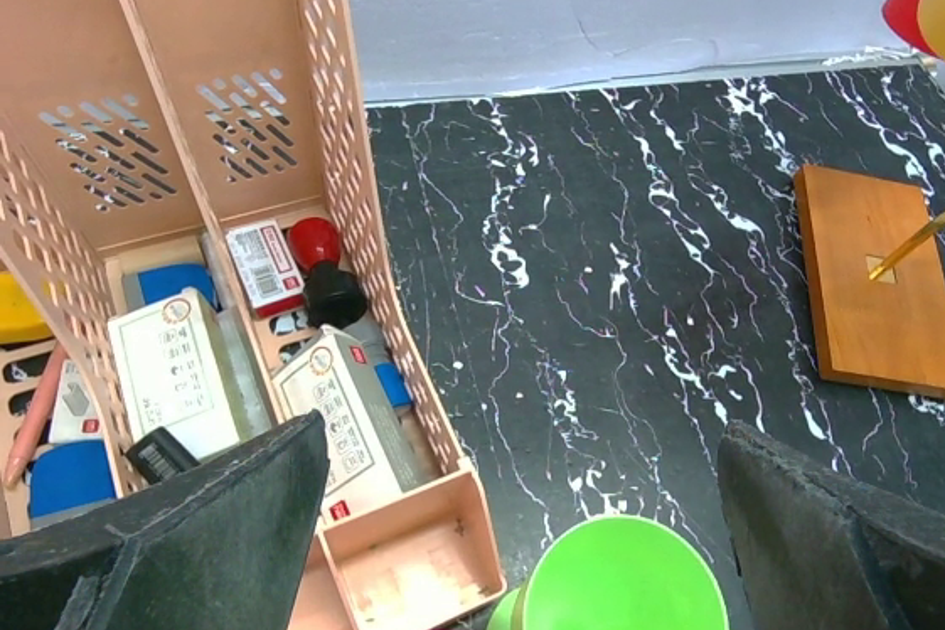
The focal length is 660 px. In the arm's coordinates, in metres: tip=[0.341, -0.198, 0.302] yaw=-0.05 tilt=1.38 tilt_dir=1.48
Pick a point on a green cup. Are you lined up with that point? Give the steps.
Green cup: pixel (615, 622)
Where the gripper would land, going straight down: (434, 607)
Error right in the image ≈ 0.081 m
Error up in the image ≈ -0.016 m
Image right, in the arm's axes = (cos(yaw), sin(yaw)) = (cos(-0.05), sin(-0.05)) = (0.999, -0.050)
Image up, in the arm's axes = (-sin(yaw), cos(yaw)) = (0.050, 0.999)
Move = error right × image right + error up × image up = 0.081 × (0.999, -0.050) + (-0.016) × (0.050, 0.999) = (0.080, -0.020) m
Target = tip + move = (0.341, -0.198) + (0.080, -0.020) = (0.421, -0.218) m
Distance to move = √(0.080² + (-0.020)²) = 0.082 m
Lined up (within 0.02 m)? 0.082 ≥ 0.02, so no
